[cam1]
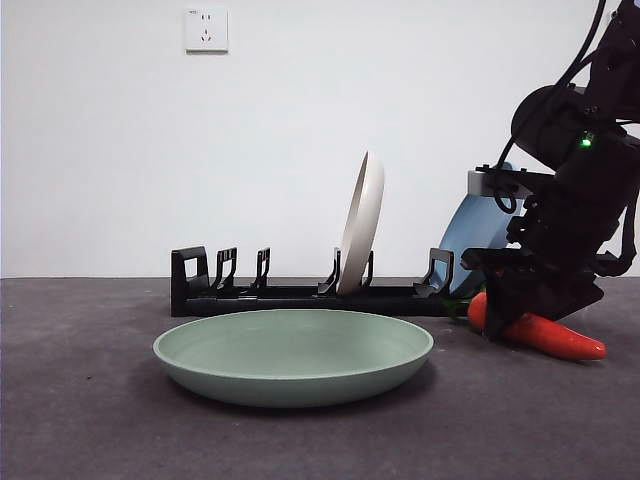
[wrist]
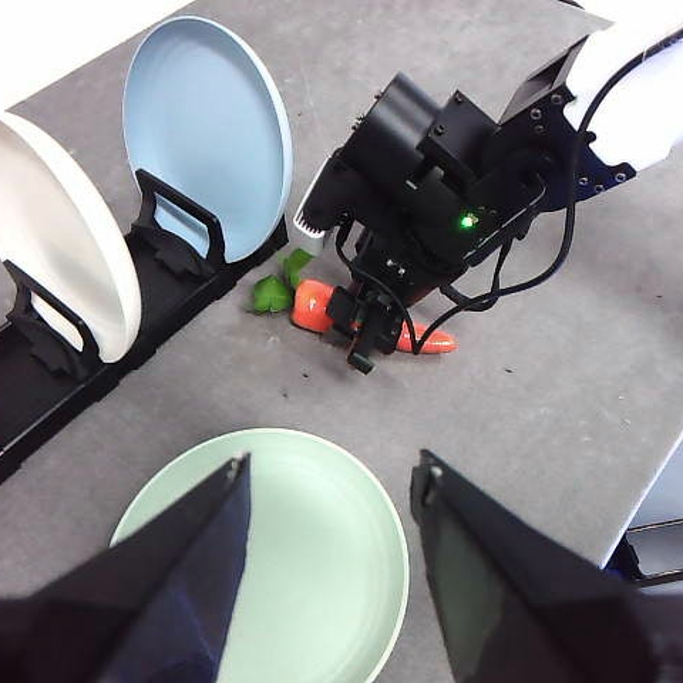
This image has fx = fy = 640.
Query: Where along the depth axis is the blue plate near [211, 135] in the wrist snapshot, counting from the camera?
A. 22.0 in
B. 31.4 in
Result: A
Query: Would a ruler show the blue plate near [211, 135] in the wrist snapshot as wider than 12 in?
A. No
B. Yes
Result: A
